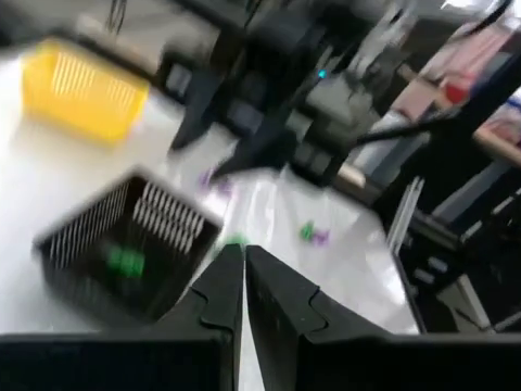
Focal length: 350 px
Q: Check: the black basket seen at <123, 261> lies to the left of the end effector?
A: Yep.
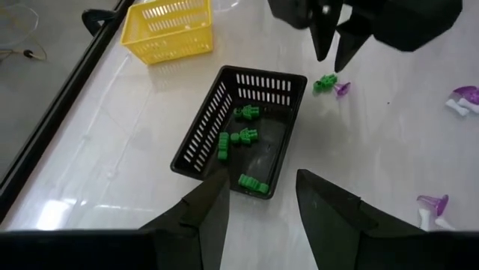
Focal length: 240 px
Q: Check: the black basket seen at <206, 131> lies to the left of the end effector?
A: Yep.
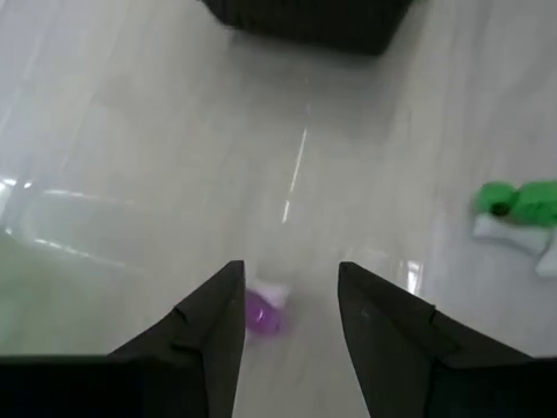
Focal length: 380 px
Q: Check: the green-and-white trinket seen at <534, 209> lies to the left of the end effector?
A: Nope.
